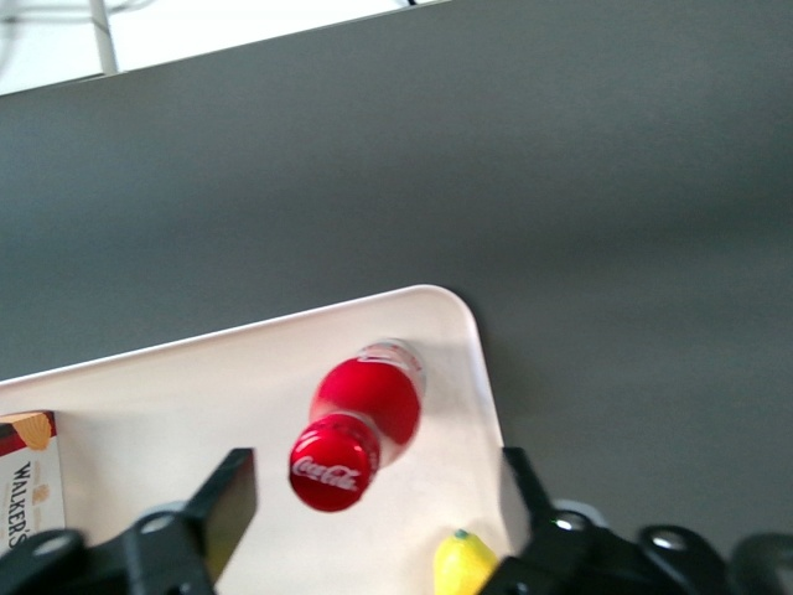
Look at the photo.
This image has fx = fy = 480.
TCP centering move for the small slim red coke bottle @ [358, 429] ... 0.005 m to the left, 0.010 m up.
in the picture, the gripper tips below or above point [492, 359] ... Below.
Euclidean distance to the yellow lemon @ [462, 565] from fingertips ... 0.178 m.
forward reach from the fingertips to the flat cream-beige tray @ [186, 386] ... 0.176 m.
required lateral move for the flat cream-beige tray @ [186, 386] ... Left.
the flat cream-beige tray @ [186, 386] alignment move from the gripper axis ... 0.143 m to the left, 0.031 m down.
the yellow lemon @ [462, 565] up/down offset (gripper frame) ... 0.125 m down.
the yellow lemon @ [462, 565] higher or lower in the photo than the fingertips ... Lower.
